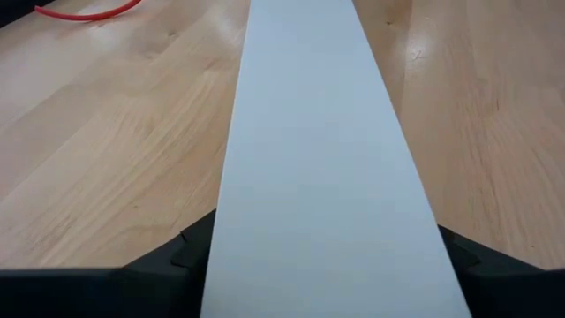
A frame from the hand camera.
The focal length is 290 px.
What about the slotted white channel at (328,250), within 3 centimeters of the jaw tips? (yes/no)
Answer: no
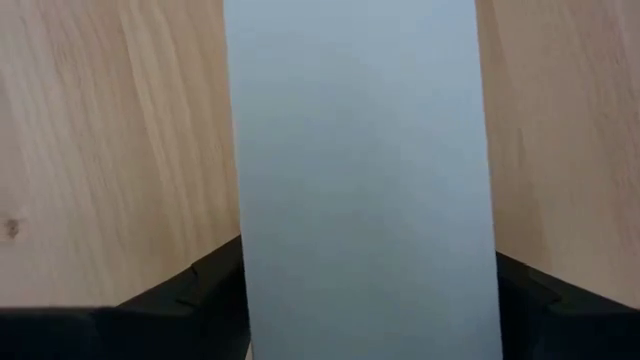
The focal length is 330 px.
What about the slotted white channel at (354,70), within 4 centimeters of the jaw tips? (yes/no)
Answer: no
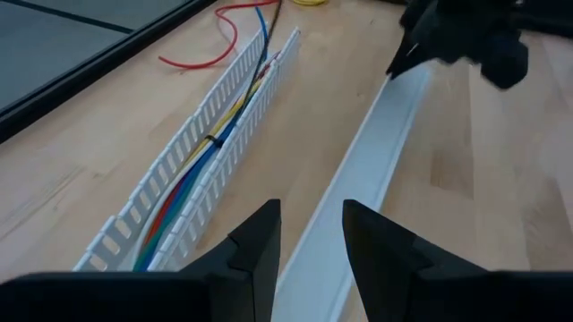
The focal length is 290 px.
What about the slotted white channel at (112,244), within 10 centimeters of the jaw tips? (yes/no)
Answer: no
